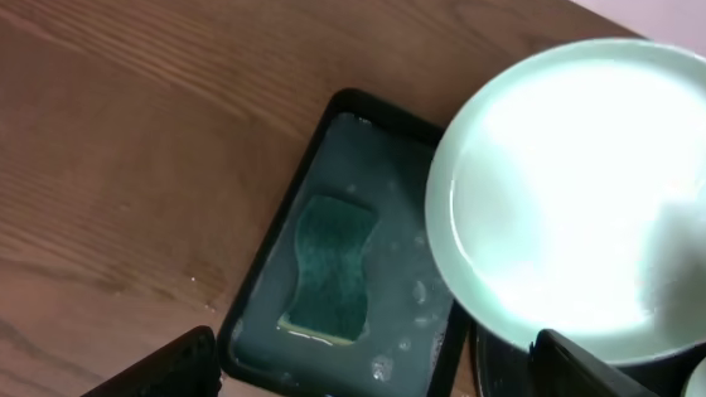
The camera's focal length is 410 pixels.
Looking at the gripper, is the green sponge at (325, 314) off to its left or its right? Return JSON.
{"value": "left"}
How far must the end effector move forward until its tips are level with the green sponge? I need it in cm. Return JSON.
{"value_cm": 19.4}
